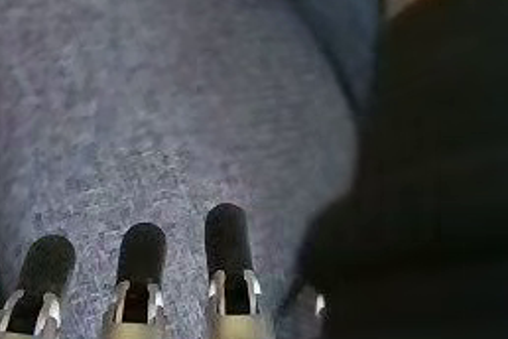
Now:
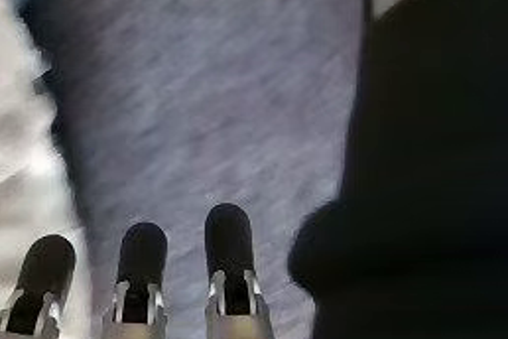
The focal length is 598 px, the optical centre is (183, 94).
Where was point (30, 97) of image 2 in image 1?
out of view
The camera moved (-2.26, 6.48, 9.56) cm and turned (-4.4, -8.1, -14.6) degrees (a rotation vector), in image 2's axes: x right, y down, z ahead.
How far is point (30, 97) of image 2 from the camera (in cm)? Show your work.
Match in image 1: out of view, so can't triangulate
Depth ≈ 29.7 cm
